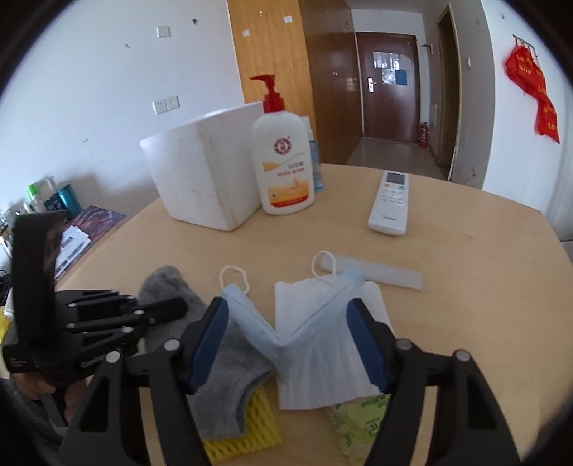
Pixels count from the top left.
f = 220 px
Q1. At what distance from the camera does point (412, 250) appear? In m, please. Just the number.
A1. 0.229

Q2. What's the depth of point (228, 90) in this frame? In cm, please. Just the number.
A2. 132.0

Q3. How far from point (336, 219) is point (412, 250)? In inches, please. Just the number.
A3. 4.4

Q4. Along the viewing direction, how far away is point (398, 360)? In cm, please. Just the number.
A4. 6.6

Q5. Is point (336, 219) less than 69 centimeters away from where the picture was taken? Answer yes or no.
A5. Yes.

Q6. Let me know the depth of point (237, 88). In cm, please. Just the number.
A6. 138.3

